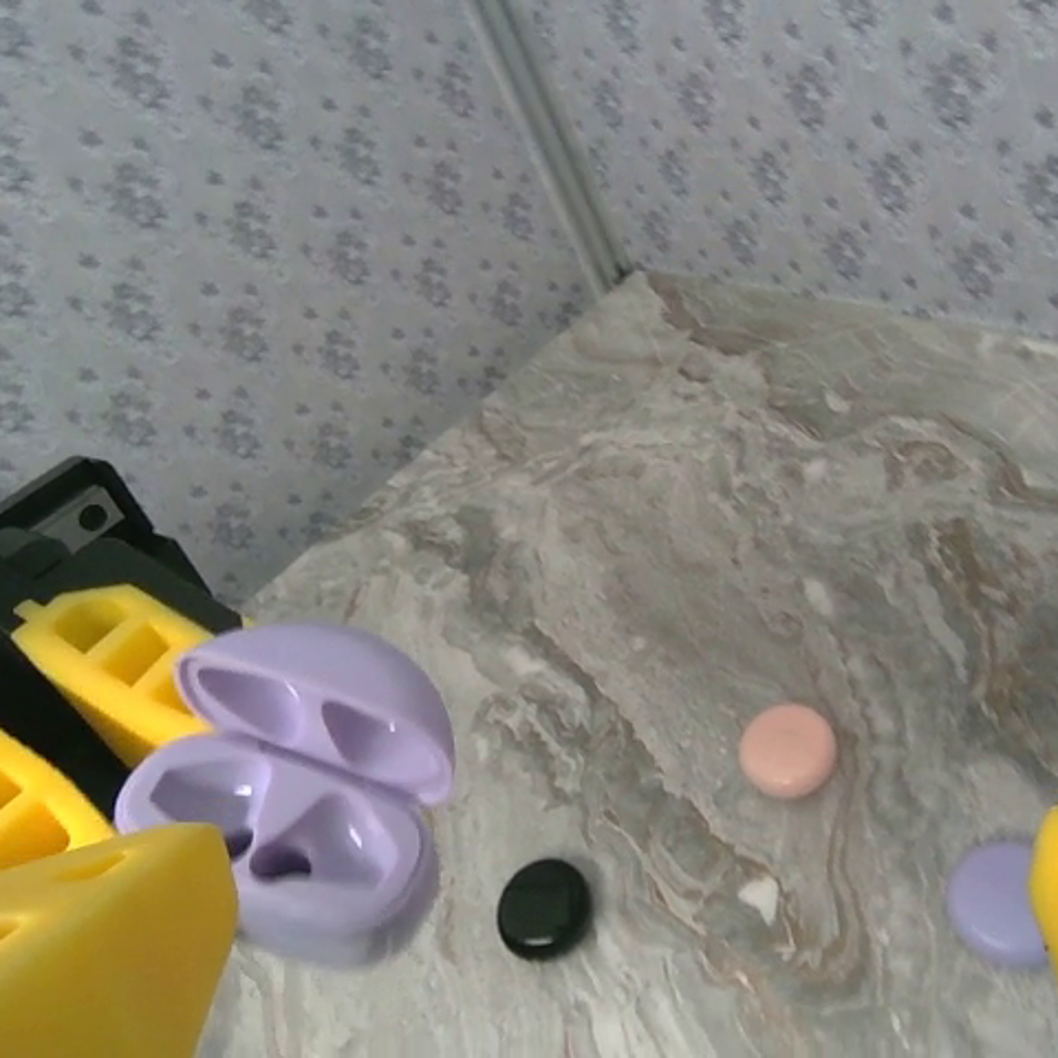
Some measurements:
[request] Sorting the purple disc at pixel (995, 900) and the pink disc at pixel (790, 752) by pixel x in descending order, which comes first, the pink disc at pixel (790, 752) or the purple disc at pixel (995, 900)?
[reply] the purple disc
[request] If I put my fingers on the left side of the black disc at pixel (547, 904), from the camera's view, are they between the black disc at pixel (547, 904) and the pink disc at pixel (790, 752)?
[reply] no
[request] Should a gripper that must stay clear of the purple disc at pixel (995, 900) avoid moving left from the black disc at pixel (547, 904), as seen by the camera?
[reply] no
